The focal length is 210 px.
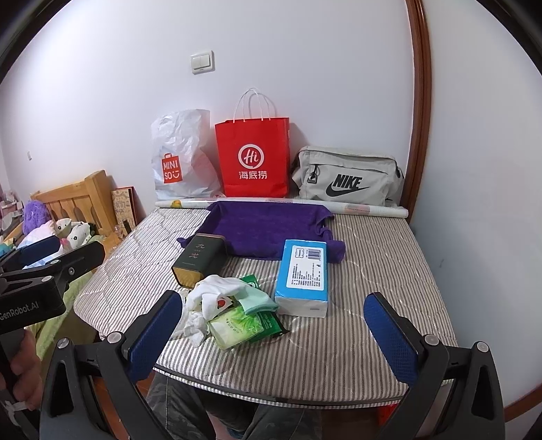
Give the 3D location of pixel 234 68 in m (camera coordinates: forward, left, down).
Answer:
(0.621, 0.133, -0.547)

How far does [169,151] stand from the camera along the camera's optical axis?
25.35 inches

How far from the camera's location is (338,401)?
22.0cm

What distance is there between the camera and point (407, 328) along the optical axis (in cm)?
6.9

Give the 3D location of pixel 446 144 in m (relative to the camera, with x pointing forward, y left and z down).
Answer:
(0.485, -0.561, -0.255)

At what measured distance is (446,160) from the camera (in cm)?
49.7

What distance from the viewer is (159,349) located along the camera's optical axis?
7.6 cm

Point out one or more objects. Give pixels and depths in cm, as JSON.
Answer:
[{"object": "dark tin", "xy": [197, 260], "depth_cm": 40.4}, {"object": "striped mattress", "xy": [373, 280], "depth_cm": 41.9}, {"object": "crumpled white cloth", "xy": [217, 290], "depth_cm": 30.6}, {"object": "purple towel", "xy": [265, 227], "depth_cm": 59.7}, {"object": "blue tissue box", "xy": [304, 273], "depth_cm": 37.3}]

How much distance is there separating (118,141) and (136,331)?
3.594 feet

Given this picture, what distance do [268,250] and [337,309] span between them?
202 mm

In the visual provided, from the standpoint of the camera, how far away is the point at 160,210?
28.74 inches

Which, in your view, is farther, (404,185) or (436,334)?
(404,185)

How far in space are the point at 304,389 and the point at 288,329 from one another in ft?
0.381

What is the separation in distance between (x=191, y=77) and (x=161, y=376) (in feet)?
3.133

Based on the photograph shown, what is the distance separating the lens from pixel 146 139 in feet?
2.589

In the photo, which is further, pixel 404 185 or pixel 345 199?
pixel 404 185

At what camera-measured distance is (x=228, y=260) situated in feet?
1.632

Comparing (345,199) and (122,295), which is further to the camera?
(345,199)
